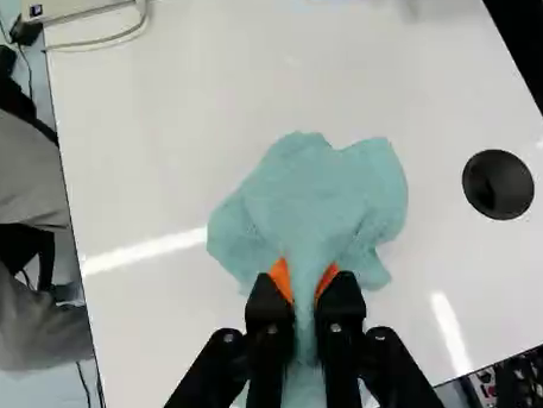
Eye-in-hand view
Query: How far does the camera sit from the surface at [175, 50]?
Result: 393mm.
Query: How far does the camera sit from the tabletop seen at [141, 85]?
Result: 384mm.
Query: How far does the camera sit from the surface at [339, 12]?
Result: 387mm.
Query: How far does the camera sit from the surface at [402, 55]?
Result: 363mm.
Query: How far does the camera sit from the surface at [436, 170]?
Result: 325mm.
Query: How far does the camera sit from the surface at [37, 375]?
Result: 1063mm.
